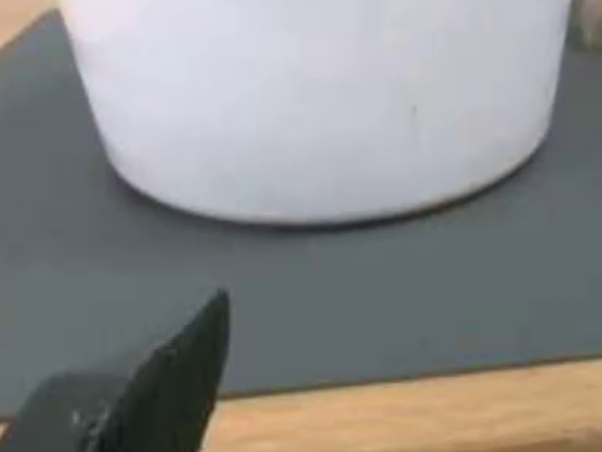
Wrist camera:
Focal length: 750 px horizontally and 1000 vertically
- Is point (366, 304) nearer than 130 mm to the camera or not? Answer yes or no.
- No
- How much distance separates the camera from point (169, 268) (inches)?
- 9.9 in
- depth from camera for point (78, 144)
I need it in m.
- 0.343 m
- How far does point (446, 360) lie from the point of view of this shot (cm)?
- 19.7 cm
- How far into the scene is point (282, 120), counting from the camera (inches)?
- 9.4 in
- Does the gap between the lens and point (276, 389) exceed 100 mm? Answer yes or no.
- Yes
